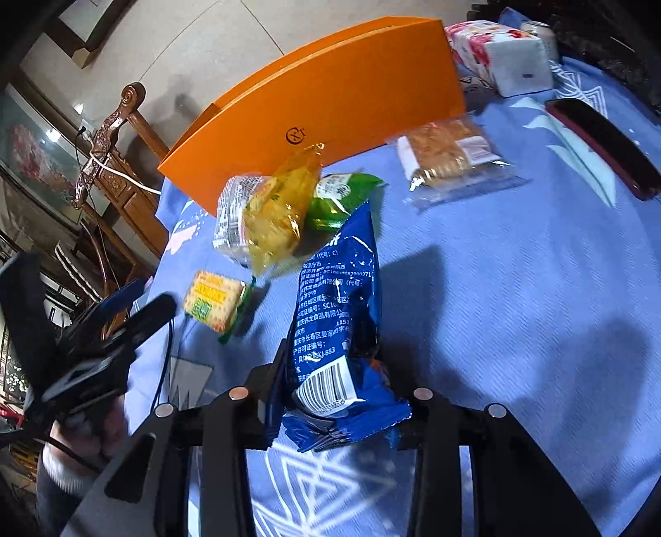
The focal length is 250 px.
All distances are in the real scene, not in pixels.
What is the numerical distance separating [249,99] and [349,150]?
0.12 meters

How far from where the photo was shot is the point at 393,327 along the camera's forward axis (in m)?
0.15

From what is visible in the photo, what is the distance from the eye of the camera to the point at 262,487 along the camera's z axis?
4.99 inches

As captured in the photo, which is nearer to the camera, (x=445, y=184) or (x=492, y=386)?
(x=492, y=386)

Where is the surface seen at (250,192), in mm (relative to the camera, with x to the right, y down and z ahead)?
(-76, -83, 219)

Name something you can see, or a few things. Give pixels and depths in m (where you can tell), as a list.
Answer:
- blue patterned cloth (516, 289): 0.120 m
- tissue pack (495, 54)
- carved wooden chair (111, 123)
- dark phone (598, 144)
- clear cookie packet (446, 157)
- blue snack packet (337, 313): 0.099 m

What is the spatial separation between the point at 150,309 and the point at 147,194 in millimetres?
645

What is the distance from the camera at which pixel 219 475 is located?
0.04m

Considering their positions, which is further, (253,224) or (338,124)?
(338,124)

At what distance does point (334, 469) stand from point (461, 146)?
0.23 meters

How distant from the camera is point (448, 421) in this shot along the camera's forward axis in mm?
62

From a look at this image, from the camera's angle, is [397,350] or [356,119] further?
[356,119]

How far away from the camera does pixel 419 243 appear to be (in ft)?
0.55

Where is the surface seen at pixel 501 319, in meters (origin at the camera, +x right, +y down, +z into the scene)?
(0.094, 0.021, 0.118)

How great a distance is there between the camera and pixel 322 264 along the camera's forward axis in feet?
0.38

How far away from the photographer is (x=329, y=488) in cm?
11.0

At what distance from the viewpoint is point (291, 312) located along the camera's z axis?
0.19 m

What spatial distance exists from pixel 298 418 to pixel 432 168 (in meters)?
0.17
